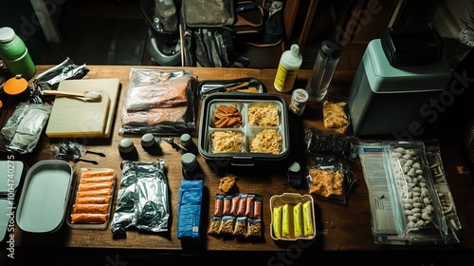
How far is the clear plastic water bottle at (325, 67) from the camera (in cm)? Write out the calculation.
Edge pixels: (334, 41), (311, 100)
True span ≈ 22.9 cm
Span in the image = sqrt((334 - 311)^2 + (100 - 41)^2) = 63 px
Focal length ≈ 370 px
Distance = focal length * true span / span in the image = 370 * 22.9 / 63 = 134.5 cm
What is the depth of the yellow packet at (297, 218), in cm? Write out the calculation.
Edge pixels: (297, 203), (298, 237)
True span ≈ 10.6 cm
Span in the image = sqrt((298 - 297)^2 + (237 - 203)^2) = 34 px
Distance = focal length * true span / span in the image = 370 * 10.6 / 34 = 115.4 cm
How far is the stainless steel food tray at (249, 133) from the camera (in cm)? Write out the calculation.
Edge pixels: (198, 129), (288, 129)
True span ≈ 32.2 cm
Span in the image = 288 - 198 = 90 px
Distance = focal length * true span / span in the image = 370 * 32.2 / 90 = 132.4 cm
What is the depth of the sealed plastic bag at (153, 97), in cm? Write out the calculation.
Edge pixels: (123, 102), (195, 102)
True span ≈ 26.8 cm
Span in the image = 195 - 123 = 72 px
Distance = focal length * true span / span in the image = 370 * 26.8 / 72 = 137.7 cm
